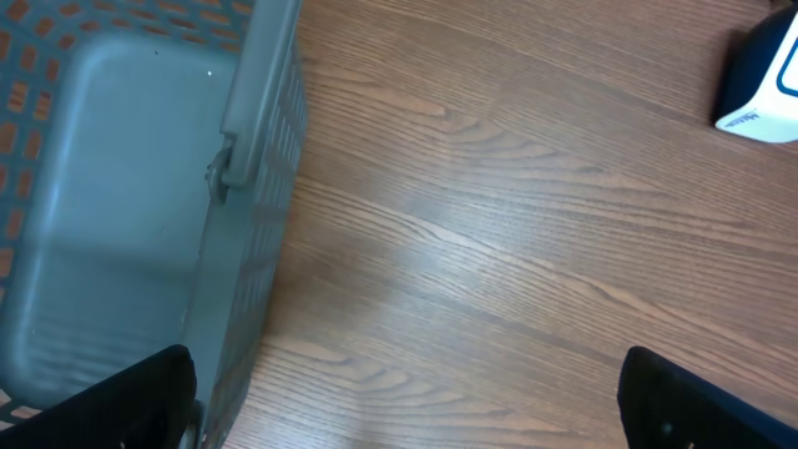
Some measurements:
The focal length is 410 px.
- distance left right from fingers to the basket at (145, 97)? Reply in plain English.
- It's 25.8 centimetres left.
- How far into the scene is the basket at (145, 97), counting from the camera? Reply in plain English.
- About 40.5 centimetres from the camera.
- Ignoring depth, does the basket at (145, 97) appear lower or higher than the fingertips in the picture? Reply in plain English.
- The basket at (145, 97) is higher in the picture.
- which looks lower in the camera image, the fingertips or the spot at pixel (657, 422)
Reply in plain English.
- In the camera image, the spot at pixel (657, 422) appears lower than the fingertips.
